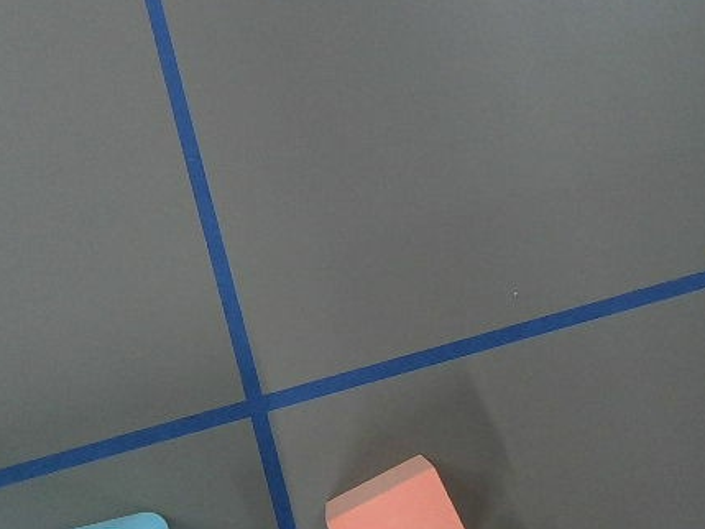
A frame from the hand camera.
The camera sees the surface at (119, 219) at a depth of 46.7 centimeters.
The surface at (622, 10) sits 50.0 centimeters from the camera.
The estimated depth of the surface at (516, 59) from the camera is 49.3 centimeters.
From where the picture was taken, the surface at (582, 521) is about 45.7 centimeters away.
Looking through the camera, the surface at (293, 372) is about 46.1 centimeters away.
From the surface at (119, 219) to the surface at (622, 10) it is 35.1 centimeters.
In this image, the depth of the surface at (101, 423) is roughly 45.2 centimeters.
